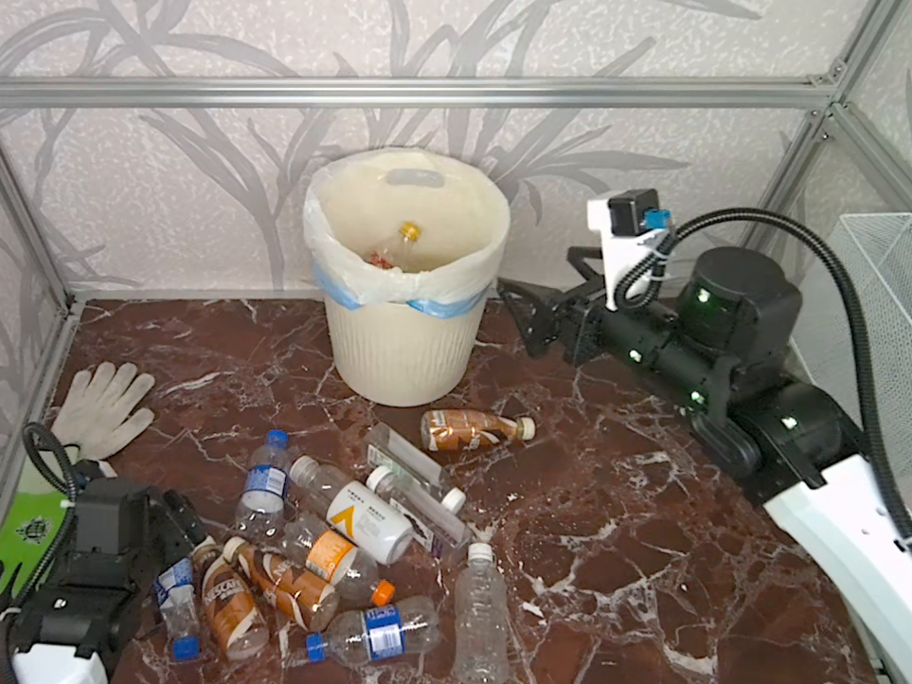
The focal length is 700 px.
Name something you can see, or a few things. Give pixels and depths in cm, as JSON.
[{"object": "empty clear bottle white cap", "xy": [481, 585], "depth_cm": 89.2}]
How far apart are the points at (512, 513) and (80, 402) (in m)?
0.68
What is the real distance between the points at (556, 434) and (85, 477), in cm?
66.8
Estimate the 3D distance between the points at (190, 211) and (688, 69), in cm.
77.6
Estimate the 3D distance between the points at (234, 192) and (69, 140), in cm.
25.3
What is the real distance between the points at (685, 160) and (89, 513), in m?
0.99
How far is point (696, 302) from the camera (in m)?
0.49
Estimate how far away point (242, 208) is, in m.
1.15
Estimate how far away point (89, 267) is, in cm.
123.7
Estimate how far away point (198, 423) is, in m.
1.07
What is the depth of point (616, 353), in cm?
57.8
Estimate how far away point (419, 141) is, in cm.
106.1
